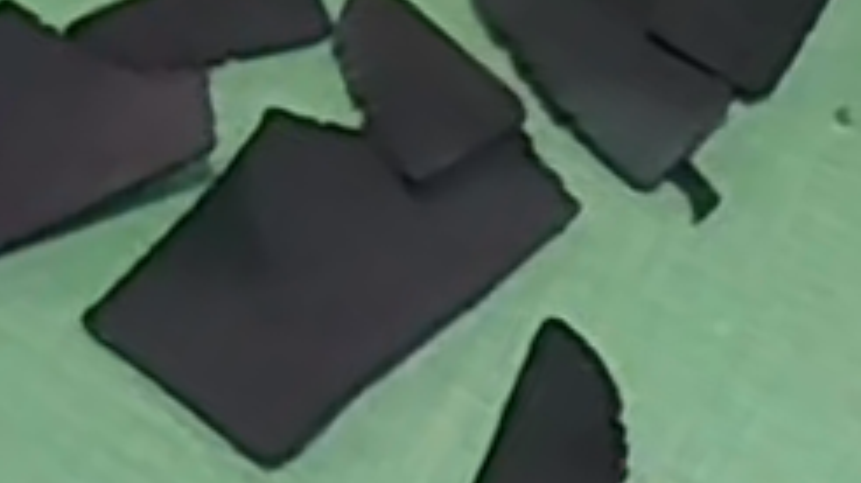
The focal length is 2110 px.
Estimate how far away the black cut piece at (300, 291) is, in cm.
52.7
